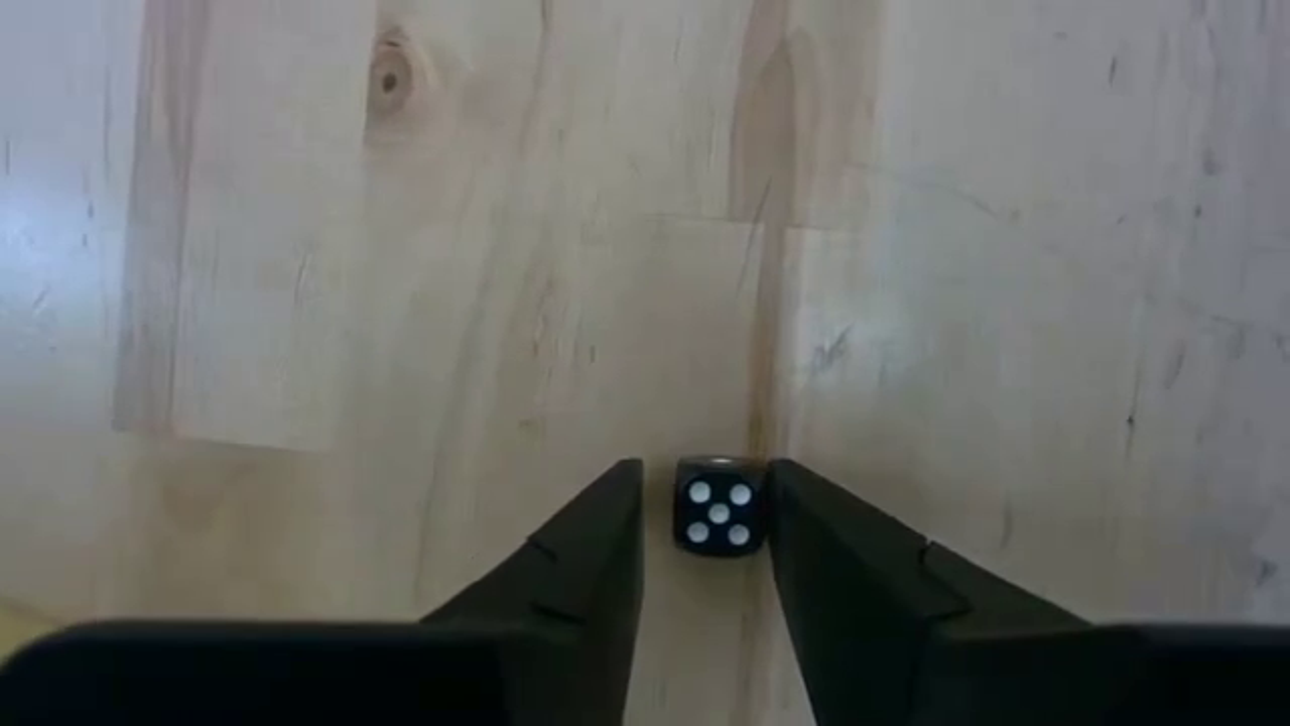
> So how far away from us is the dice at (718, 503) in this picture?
103 mm
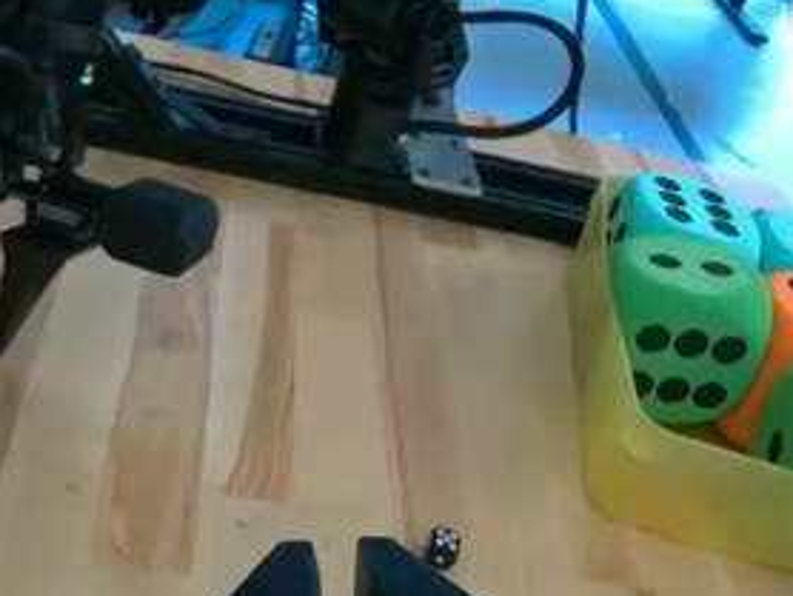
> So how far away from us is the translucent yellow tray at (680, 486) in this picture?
451 mm
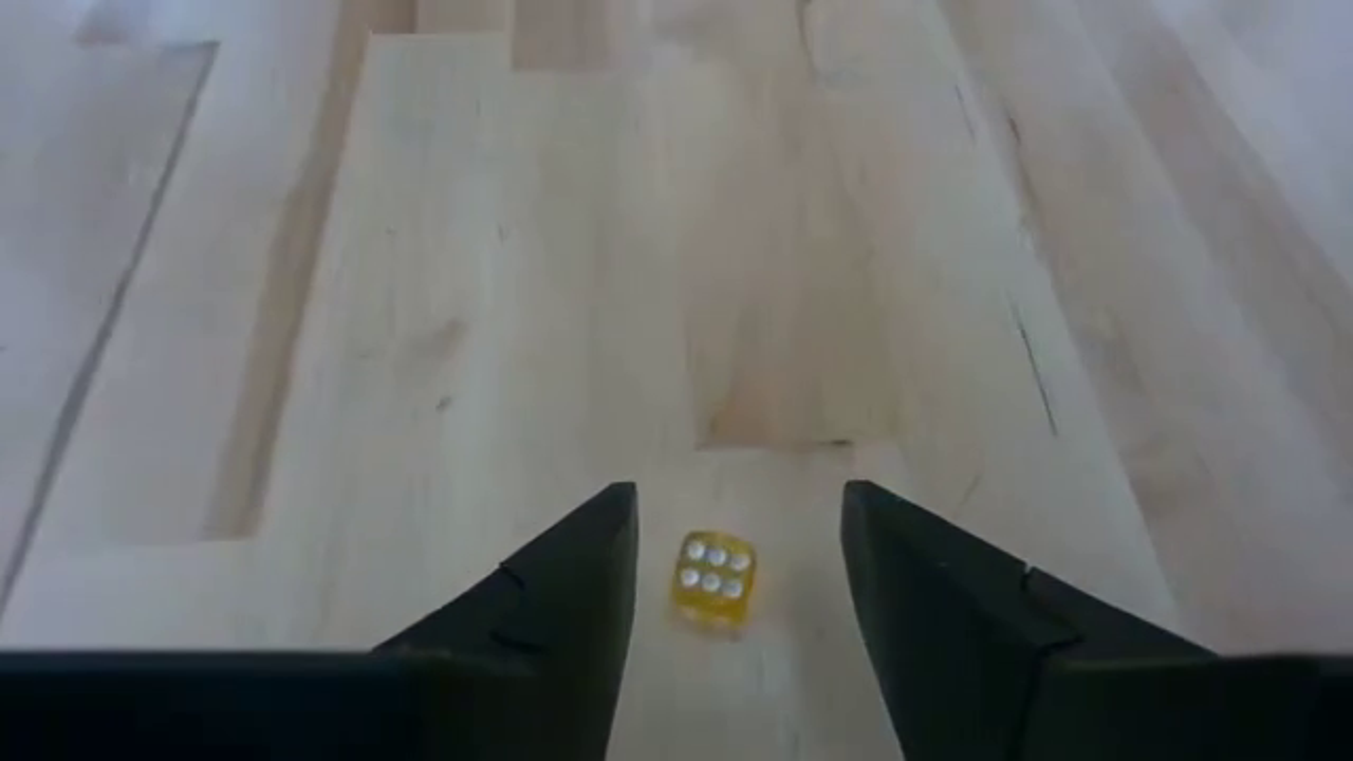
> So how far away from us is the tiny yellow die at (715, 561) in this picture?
133 mm
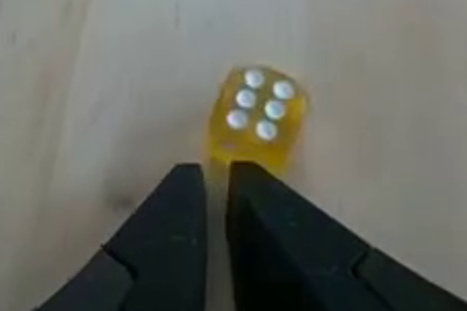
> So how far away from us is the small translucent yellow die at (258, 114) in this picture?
108 mm
